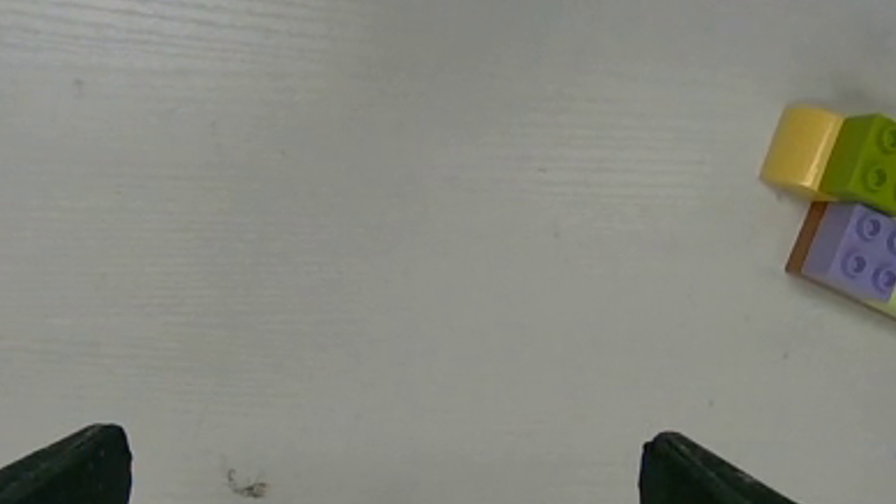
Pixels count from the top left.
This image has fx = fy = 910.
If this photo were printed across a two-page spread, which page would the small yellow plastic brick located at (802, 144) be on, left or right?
Right.
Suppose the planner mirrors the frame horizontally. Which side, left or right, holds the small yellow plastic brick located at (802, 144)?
Left.
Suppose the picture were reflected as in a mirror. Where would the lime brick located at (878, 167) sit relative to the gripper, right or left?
Left.
